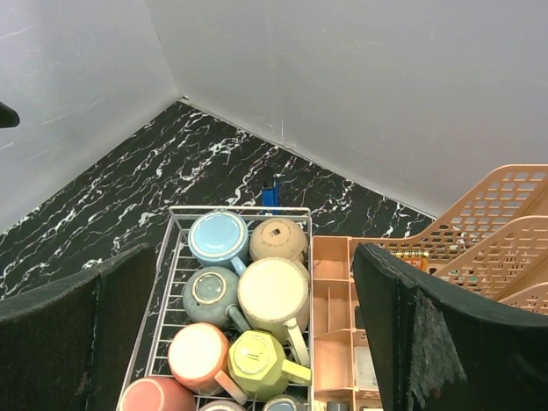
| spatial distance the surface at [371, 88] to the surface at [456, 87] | 148mm |
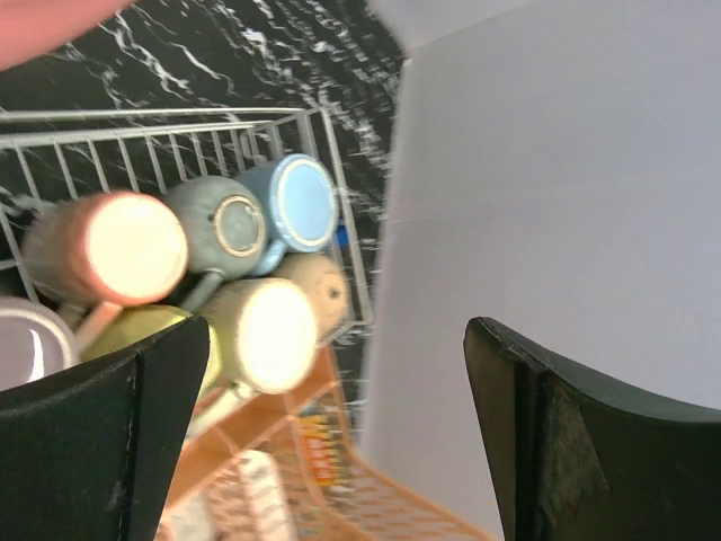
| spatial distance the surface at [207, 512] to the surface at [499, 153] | 684mm |
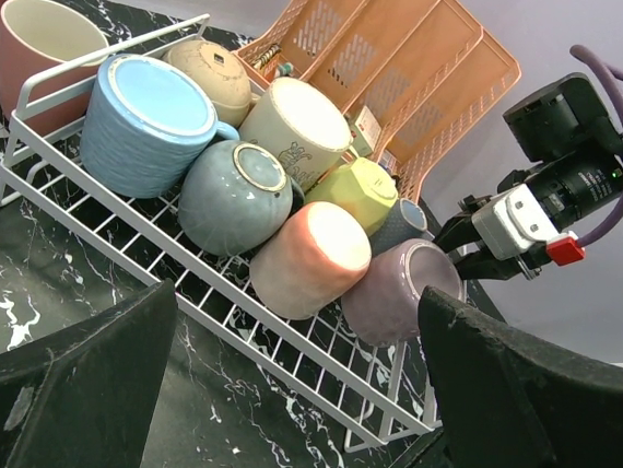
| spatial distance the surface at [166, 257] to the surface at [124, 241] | 43mm |
